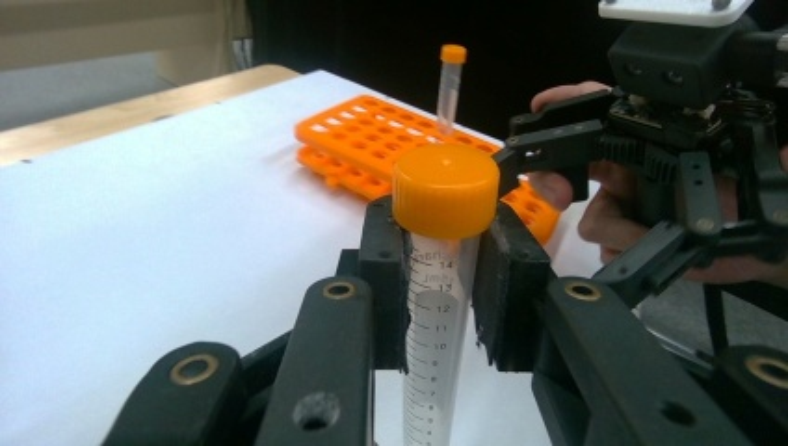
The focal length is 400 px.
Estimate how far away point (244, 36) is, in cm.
166.6
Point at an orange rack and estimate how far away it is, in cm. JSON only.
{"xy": [357, 134], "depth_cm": 37.8}
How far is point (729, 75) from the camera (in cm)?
15.9
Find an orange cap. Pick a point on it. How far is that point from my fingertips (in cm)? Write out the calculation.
Where the fingertips would meet: at (427, 249), depth ≈ 11.4 cm
Orange cap: at (445, 177), depth ≈ 8.9 cm
Forward = object depth − fingertip depth = 8.9 − 11.4 = -2.5 cm
Right of the fingertips ≈ 0.2 cm
Down from the fingertips ≈ -1.7 cm
Distance = √(forward² + right² + down²) = √((-2.5)² + 0.2² + (-1.7)²) = 3.0 cm
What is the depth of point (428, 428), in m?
0.13
